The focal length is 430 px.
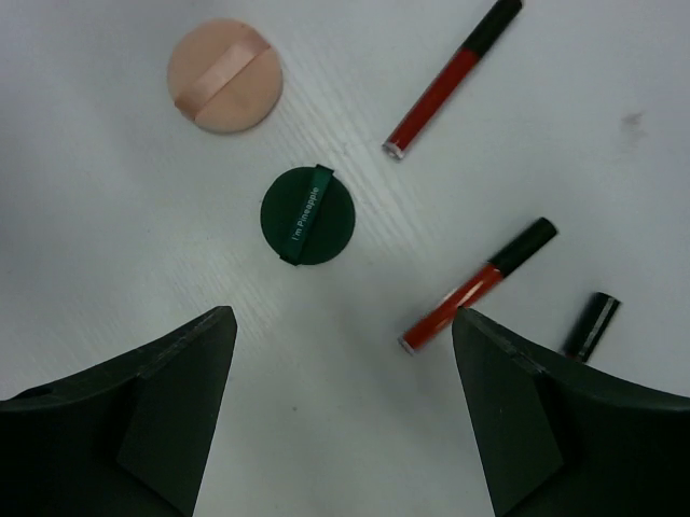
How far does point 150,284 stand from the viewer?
235 millimetres

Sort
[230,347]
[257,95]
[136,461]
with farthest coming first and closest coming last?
1. [257,95]
2. [230,347]
3. [136,461]

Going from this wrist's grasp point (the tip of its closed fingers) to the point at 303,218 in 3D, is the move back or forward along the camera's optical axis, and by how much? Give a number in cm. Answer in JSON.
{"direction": "forward", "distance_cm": 7.4}

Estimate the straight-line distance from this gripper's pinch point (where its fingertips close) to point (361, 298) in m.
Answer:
0.09

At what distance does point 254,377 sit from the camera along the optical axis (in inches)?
9.35

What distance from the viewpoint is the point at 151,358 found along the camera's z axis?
0.10 meters

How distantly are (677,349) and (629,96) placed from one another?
144 millimetres

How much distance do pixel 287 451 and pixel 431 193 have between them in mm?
166

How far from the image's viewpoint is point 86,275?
234 millimetres

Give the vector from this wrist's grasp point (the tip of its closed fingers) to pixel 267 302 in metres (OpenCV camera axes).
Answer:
(-0.041, 0.004, 0.086)

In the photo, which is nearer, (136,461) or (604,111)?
(136,461)

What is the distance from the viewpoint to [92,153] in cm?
23.0

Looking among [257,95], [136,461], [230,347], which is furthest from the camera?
[257,95]

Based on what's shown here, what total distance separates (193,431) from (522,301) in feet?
0.62

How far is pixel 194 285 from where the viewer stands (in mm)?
235

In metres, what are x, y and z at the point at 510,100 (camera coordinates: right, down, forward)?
(0.092, -0.085, 0.229)

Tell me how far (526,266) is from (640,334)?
77 millimetres

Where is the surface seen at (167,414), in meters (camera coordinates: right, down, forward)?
(-0.039, 0.036, 0.096)

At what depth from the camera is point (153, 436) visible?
0.290 feet

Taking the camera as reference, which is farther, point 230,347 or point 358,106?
point 358,106

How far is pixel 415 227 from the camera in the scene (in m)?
0.23

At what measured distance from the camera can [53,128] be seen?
0.23m

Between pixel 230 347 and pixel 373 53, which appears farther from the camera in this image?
pixel 373 53

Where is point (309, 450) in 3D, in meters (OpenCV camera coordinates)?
(-0.018, 0.110, 0.240)

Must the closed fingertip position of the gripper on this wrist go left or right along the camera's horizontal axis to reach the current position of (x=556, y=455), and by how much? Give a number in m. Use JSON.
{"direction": "right", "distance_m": 0.038}

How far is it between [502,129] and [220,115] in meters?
0.15

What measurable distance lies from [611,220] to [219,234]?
217 millimetres
